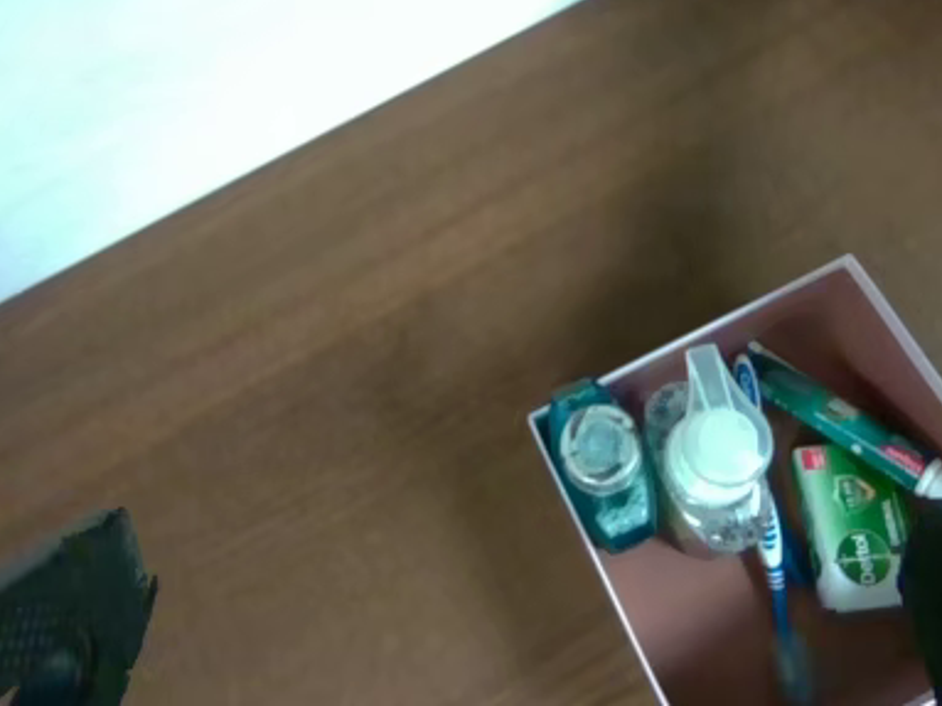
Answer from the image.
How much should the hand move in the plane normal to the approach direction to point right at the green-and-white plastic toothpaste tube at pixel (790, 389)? To line the gripper up with the green-and-white plastic toothpaste tube at pixel (790, 389) in its own frame, it should move 147 millimetres right and 194 millimetres down.
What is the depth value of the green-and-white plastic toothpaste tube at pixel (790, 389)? The z-distance from the camera to the green-and-white plastic toothpaste tube at pixel (790, 389) is 457 millimetres.
